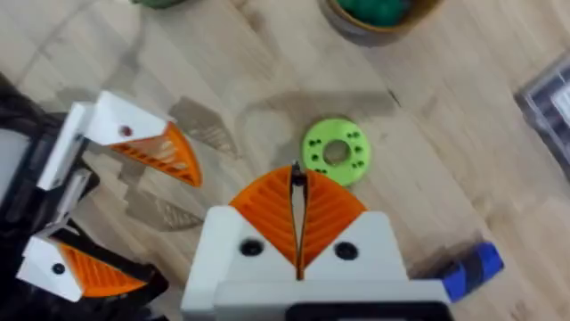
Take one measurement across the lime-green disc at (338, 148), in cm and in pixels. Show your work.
True span ≈ 8.9 cm
Endpoints: (307, 133), (368, 164)
Span in the image = √((368 − 307)² + (164 − 133)²) = 68 px
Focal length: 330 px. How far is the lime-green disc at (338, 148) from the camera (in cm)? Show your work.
Distance = focal length × true span / span in the image = 330 × 8.9 / 68 = 43.2 cm
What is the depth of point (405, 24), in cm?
32.3
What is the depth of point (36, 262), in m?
0.262
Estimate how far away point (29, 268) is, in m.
0.262
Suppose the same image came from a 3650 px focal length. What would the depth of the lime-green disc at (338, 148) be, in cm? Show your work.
Distance = focal length × true span / span in the image = 3650 × 8.9 / 68 = 477.7 cm
